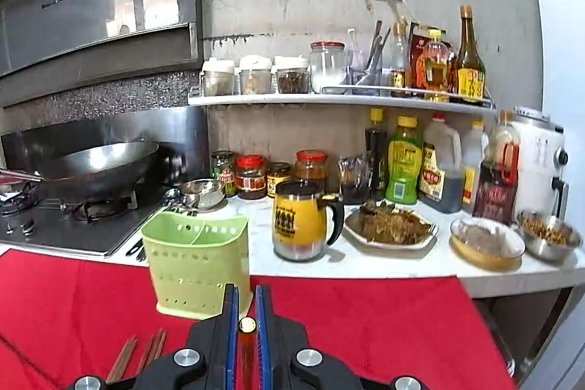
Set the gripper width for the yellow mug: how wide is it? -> roughly 0.126 m
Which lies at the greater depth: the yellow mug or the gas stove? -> the gas stove
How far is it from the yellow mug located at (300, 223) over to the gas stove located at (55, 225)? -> roughly 0.649 m
